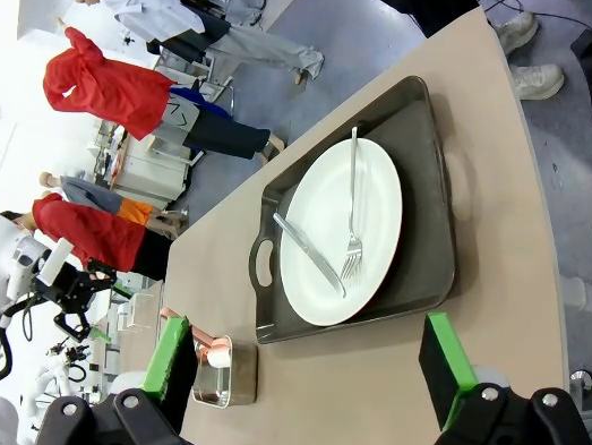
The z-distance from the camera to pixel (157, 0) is 206.3 cm.
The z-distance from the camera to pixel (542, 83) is 110.0 cm.
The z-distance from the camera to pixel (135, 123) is 235.0 cm.
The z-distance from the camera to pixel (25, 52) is 394.7 cm.
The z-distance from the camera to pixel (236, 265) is 84.8 cm.
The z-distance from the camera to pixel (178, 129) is 244.4 cm.
